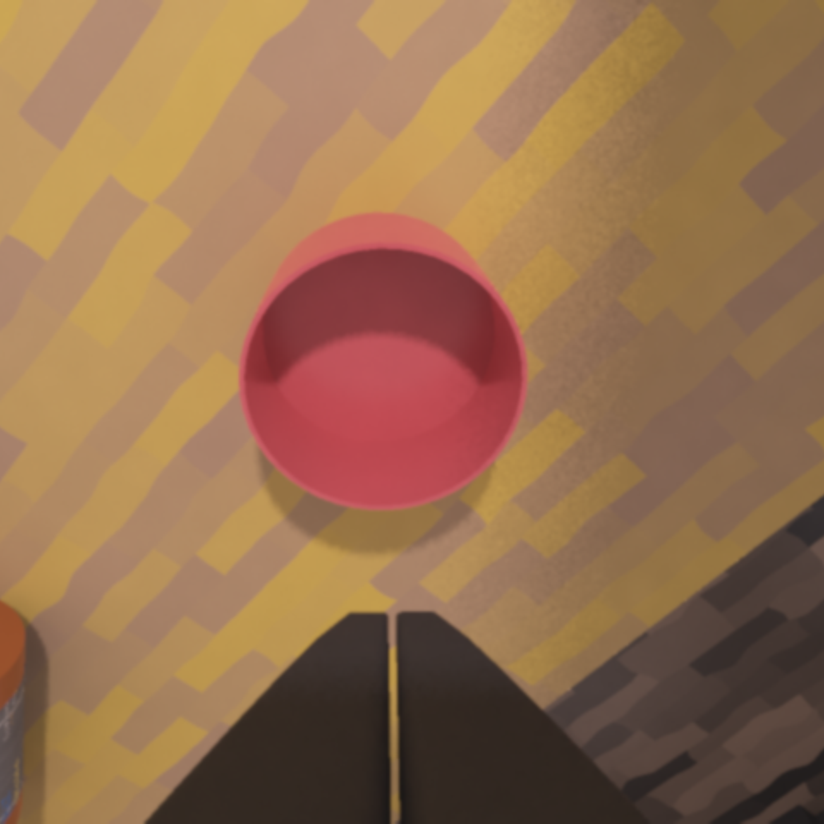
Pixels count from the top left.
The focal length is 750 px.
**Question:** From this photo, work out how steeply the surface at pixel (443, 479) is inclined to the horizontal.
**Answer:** 89°.

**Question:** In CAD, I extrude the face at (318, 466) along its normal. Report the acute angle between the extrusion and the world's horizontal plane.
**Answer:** 1°.

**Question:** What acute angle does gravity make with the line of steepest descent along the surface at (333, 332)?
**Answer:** 90°.

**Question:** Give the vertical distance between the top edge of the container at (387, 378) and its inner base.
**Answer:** 4.0 centimeters.

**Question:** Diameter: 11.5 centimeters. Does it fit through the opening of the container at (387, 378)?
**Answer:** No.

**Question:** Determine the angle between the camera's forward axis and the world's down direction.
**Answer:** 25°.

